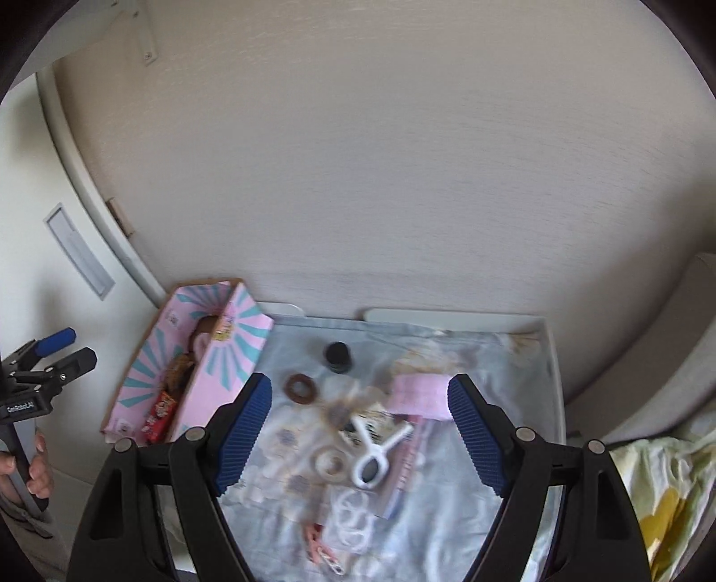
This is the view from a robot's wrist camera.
Query: The spot at pixel <355, 357> — depth?
Result: From where the picture was taken, the spot at pixel <355, 357> is about 0.38 m away.
Query: Need the farther of the spot at pixel <309, 271> and the spot at pixel <413, 216> from the camera.
Result: Of the spot at pixel <309, 271> and the spot at pixel <413, 216>, the more remote from the camera is the spot at pixel <309, 271>.
Query: Which is further into the scene, the spot at pixel <542, 404> or the spot at pixel <385, 344>?
Result: Comparing how far the spot at pixel <542, 404> and the spot at pixel <385, 344> are from the camera, the farther is the spot at pixel <385, 344>.
Query: For this photo, is the spot at pixel <493, 226> or the spot at pixel <513, 499> closer to the camera?
Result: When the spot at pixel <493, 226> and the spot at pixel <513, 499> are compared by distance to the camera, the closer is the spot at pixel <513, 499>.
